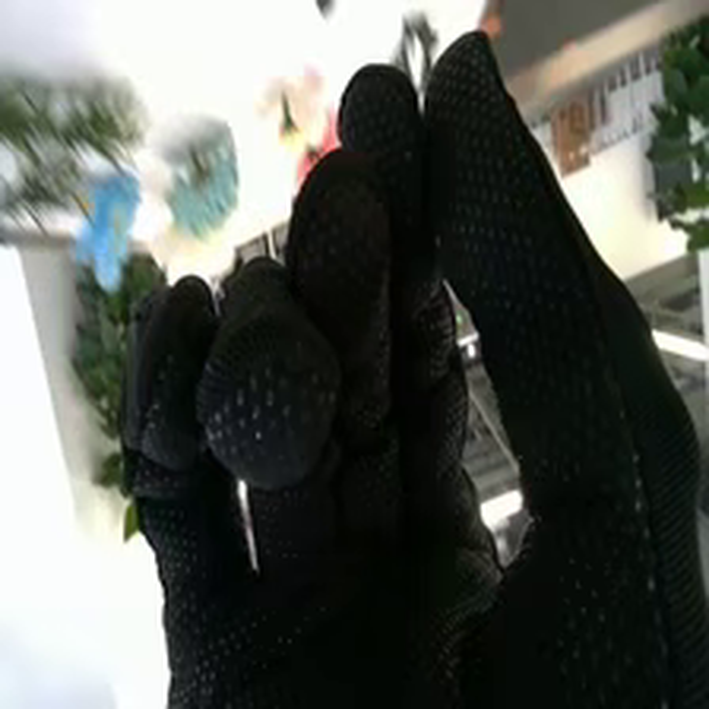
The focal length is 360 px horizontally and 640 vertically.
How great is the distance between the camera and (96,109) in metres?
0.151

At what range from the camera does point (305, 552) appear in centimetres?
8.2

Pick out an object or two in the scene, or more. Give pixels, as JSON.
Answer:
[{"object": "blue flower", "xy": [109, 226]}]

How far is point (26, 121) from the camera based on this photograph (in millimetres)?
133

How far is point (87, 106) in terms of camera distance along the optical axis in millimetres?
147
